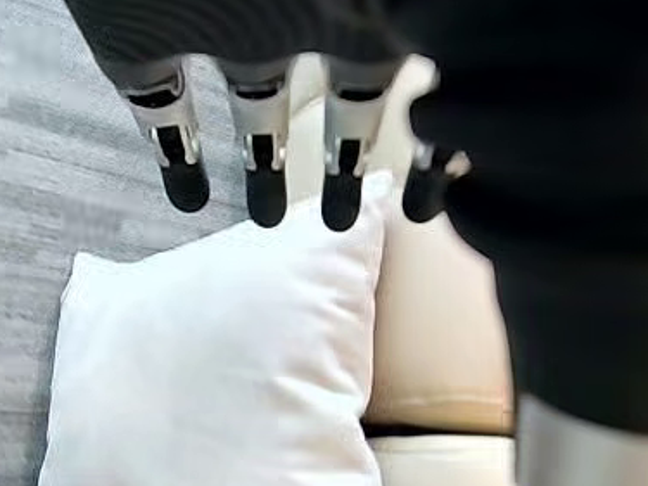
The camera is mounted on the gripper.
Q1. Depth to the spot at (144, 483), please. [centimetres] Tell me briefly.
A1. The spot at (144, 483) is at a depth of 43 centimetres.

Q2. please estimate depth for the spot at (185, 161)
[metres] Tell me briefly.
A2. The depth of the spot at (185, 161) is 0.17 metres.

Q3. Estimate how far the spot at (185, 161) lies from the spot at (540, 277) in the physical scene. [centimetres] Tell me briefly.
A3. Going straight from the spot at (540, 277) to the spot at (185, 161) covers 14 centimetres.

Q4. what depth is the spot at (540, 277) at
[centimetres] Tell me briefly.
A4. The estimated depth of the spot at (540, 277) from the camera is 6 centimetres.

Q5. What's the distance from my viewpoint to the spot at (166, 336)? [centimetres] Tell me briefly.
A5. In this image, the depth of the spot at (166, 336) is roughly 47 centimetres.

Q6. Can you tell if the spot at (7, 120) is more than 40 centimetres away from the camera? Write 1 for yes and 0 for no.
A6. 1

